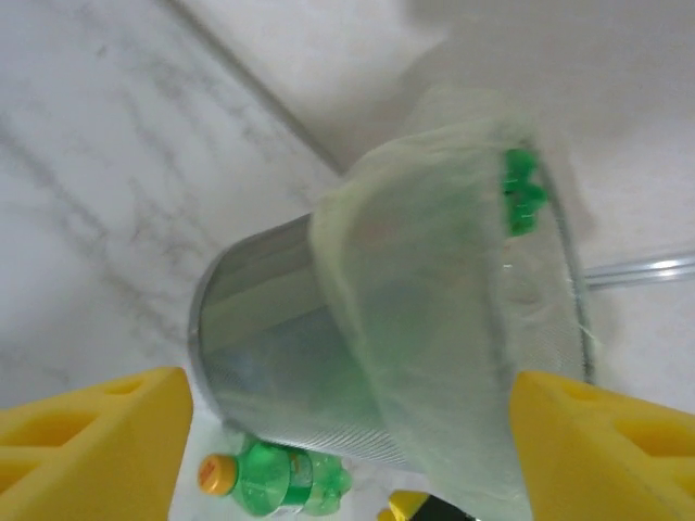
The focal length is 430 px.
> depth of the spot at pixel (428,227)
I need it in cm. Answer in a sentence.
The distance from the camera to the spot at pixel (428,227) is 21.2 cm.
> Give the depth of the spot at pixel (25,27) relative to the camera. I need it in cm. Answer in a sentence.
Looking through the camera, the spot at pixel (25,27) is about 31.4 cm away.
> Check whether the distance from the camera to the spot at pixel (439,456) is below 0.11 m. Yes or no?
no
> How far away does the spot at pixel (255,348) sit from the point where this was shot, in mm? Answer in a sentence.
The spot at pixel (255,348) appears at a camera distance of 318 mm.
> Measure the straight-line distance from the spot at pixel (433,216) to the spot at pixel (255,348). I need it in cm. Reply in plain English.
Straight-line distance, the spot at pixel (433,216) to the spot at pixel (255,348): 17.8 cm.
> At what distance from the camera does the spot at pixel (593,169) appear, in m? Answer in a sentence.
From the viewpoint of this photo, the spot at pixel (593,169) is 0.576 m away.
